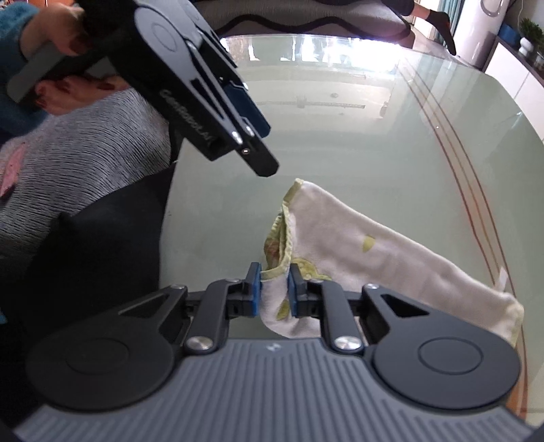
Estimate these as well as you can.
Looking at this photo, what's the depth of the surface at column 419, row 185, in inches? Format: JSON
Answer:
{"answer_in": 9.7}
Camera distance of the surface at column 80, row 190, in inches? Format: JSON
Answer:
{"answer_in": 11.3}
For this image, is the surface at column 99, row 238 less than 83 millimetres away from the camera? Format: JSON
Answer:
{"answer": false}
